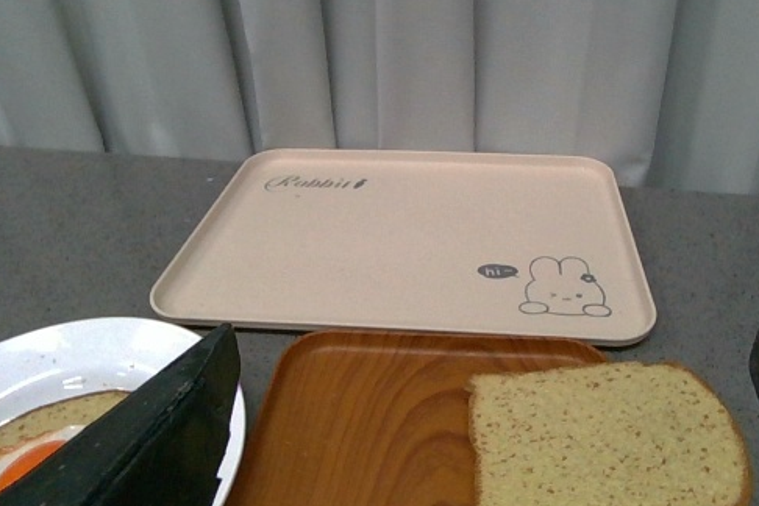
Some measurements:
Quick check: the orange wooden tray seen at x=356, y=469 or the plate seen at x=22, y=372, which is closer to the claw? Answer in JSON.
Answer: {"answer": "orange wooden tray"}
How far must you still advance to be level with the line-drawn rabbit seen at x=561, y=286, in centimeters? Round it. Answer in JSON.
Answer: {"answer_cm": 32}
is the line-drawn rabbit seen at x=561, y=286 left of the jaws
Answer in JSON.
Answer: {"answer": false}
